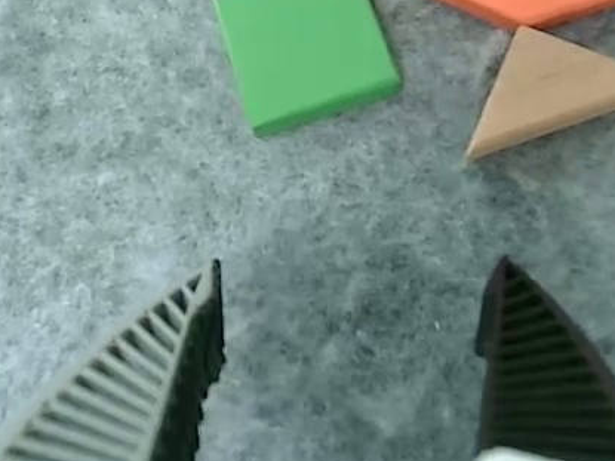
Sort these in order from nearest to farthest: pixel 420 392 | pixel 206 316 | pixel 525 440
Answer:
pixel 525 440 < pixel 206 316 < pixel 420 392

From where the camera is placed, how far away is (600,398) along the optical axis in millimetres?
94

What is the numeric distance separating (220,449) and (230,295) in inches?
1.17

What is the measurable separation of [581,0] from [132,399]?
0.120 m

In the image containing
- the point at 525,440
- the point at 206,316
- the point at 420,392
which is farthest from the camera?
the point at 420,392

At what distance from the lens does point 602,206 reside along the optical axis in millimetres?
140

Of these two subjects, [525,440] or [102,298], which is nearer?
[525,440]

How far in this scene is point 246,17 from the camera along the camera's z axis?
0.468ft

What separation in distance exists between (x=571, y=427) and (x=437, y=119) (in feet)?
0.238

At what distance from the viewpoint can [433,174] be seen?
0.142 m

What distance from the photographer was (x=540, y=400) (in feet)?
0.310

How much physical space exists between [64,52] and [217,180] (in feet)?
0.153

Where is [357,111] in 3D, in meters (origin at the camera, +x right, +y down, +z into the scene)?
(0.011, -0.026, 0.145)

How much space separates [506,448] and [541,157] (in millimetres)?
73

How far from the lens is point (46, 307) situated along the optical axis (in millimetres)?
142

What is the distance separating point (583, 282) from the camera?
5.42 inches

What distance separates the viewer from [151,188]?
144mm

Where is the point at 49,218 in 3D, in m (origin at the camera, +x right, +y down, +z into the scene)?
(-0.056, -0.003, 0.144)

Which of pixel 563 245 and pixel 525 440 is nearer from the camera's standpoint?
pixel 525 440

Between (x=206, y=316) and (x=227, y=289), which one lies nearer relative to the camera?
(x=206, y=316)

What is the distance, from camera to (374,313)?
13.8 centimetres

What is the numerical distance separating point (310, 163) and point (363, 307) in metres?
0.032

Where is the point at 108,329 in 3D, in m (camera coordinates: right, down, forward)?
(-0.041, 0.021, 0.141)
